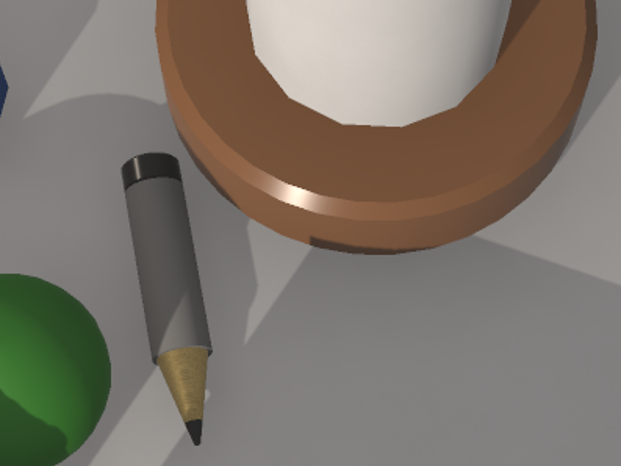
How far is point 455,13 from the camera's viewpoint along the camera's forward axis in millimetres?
459

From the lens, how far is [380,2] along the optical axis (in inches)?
17.51

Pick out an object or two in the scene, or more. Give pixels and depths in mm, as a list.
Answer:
- ball (7, 376): 462 mm
- marker (169, 280): 512 mm

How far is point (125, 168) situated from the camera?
52.9 centimetres

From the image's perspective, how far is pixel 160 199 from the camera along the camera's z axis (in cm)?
52.2

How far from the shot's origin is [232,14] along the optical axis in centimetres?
52.5

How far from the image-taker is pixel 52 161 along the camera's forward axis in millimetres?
546

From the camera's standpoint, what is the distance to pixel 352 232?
51.4cm
